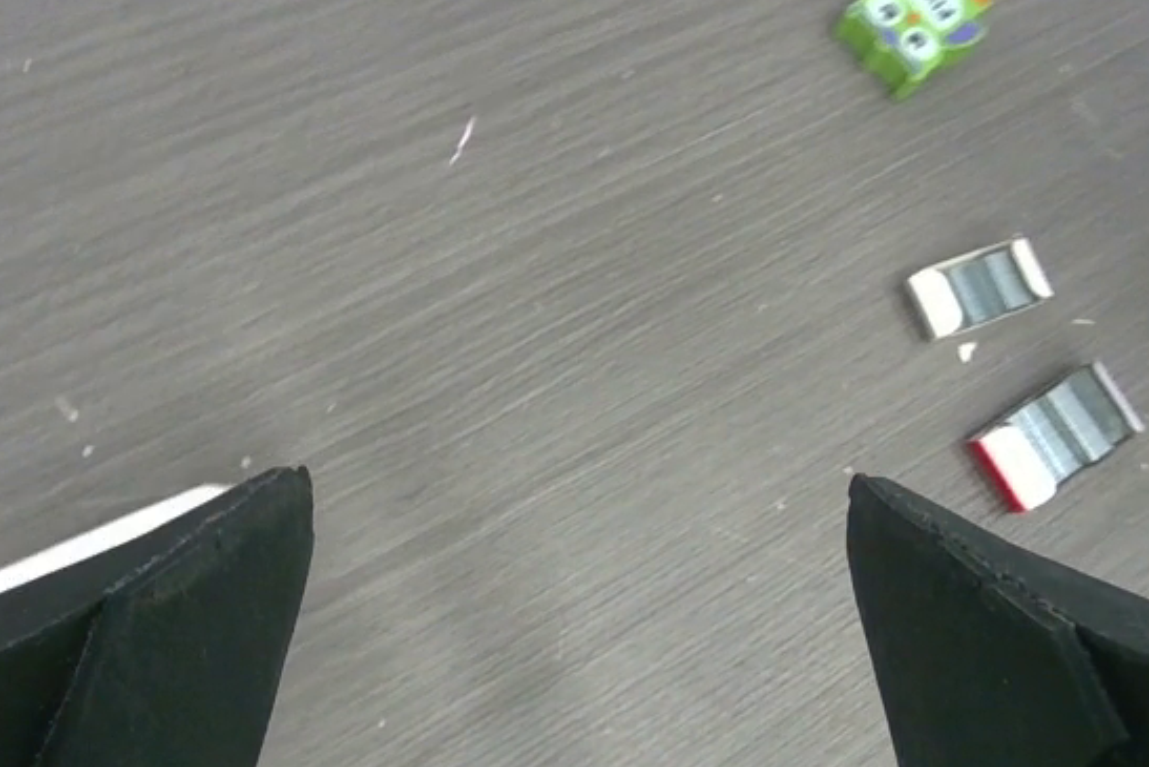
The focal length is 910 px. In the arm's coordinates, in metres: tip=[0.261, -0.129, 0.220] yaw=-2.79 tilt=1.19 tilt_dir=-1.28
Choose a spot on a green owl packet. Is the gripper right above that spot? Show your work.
Green owl packet: pixel (910, 26)
Spot straight below the gripper: (491, 592)
Gap right in the image ≈ 0.183 m
Gap up in the image ≈ 0.258 m
Image right, in the arm's axes = (cos(yaw), sin(yaw)) = (cos(-2.79), sin(-2.79)) = (-0.939, -0.344)
Image up, in the arm's axes = (-sin(yaw), cos(yaw)) = (0.344, -0.939)
Move = gap right · image right + gap up · image up = 0.183 · (-0.939, -0.344) + 0.258 · (0.344, -0.939) = (-0.083, -0.305) m
New position = tip + move = (0.261, -0.129) + (-0.083, -0.305) = (0.178, -0.434) m
Length of the move = √((-0.083)² + (-0.305)²) = 0.316 m
Lined up (within 0.02 m)? 0.316 ≥ 0.02, so no
